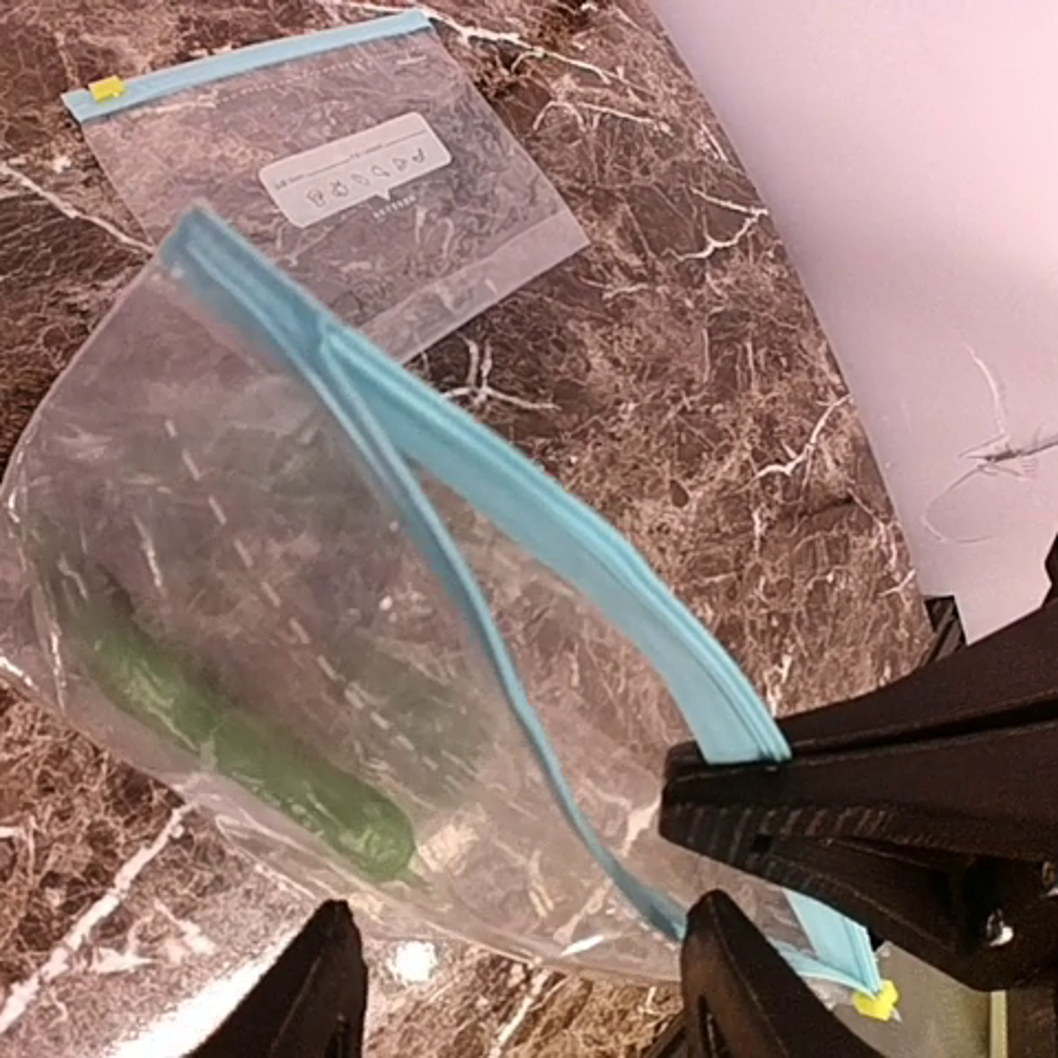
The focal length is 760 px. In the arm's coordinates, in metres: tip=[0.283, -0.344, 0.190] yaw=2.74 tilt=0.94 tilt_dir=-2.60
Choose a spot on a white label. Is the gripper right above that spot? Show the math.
White label: pixel (353, 170)
Where the gripper would land: (190, 818)
Gap right in the image ≈ 0.040 m
Gap up in the image ≈ 0.281 m
Image right, in the arm's axes = (cos(yaw), sin(yaw)) = (cos(2.74), sin(2.74)) = (-0.920, 0.391)
Image up, in the arm's axes = (-sin(yaw), cos(yaw)) = (-0.391, -0.920)
Move = gap right · image right + gap up · image up = 0.040 · (-0.920, 0.391) + 0.281 · (-0.391, -0.920) = (-0.147, -0.243) m
Target = tip + move = (0.283, -0.344) + (-0.147, -0.243) = (0.136, -0.587) m
Length of the move = √((-0.147)² + (-0.243)²) = 0.284 m
Lined up (within 0.02 m)? 0.284 ≥ 0.02, so no
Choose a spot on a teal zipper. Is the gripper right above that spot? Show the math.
Teal zipper: pixel (153, 87)
Where the gripper would land: (190, 818)
Gap right in the image ≈ -0.063 m
Gap up in the image ≈ 0.287 m
Image right, in the arm's axes = (cos(yaw), sin(yaw)) = (cos(2.74), sin(2.74)) = (-0.920, 0.391)
Image up, in the arm's axes = (-sin(yaw), cos(yaw)) = (-0.391, -0.920)
Move = gap right · image right + gap up · image up = -0.063 · (-0.920, 0.391) + 0.287 · (-0.391, -0.920) = (-0.054, -0.289) m
Target = tip + move = (0.283, -0.344) + (-0.054, -0.289) = (0.229, -0.633) m
Length of the move = √((-0.054)² + (-0.289)²) = 0.294 m
Lined up (within 0.02 m)? 0.294 ≥ 0.02, so no
